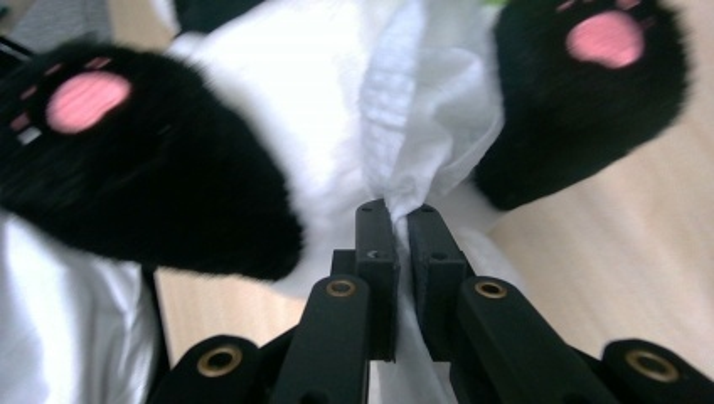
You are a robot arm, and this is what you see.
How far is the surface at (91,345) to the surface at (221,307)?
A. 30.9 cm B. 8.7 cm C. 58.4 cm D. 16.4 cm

D

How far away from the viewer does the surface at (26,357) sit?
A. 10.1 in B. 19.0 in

A

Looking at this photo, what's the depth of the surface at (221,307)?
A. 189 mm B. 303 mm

A

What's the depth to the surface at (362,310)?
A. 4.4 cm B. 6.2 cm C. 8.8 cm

B

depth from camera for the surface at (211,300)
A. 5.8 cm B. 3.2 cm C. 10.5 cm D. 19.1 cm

D

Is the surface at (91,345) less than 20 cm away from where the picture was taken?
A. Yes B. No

B

